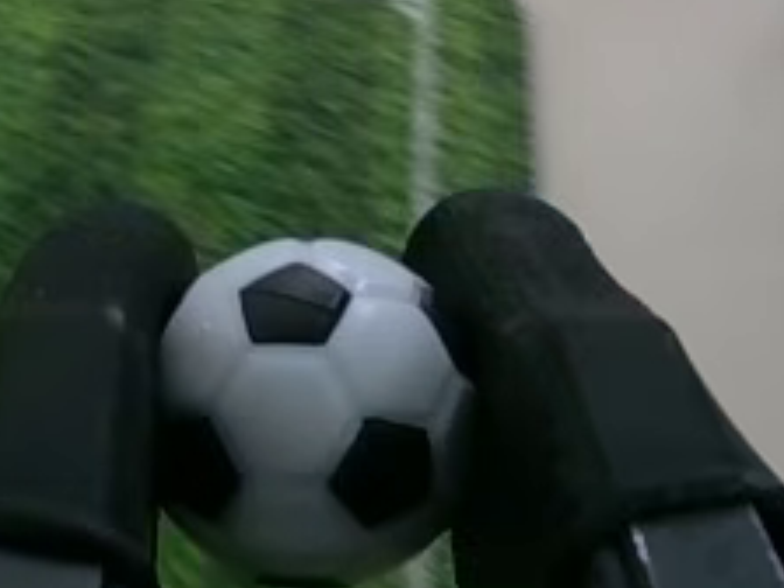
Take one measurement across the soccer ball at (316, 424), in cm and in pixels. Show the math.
Physical size ~ 2.1 cm
Endpoints: (316, 239), (316, 586)
Size in pixels = 586 - 239 = 347 px
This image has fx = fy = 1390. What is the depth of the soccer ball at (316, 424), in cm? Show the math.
Distance from the camera = focal length * physical size / size in pixels = 1390 * 2.1 / 347 = 8.4 cm
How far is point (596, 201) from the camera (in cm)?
16.7
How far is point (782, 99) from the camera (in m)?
0.181
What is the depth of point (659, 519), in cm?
6.4
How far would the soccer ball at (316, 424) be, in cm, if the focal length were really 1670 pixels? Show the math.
Distance from the camera = focal length * physical size / size in pixels = 1670 * 2.1 / 347 = 10.1 cm
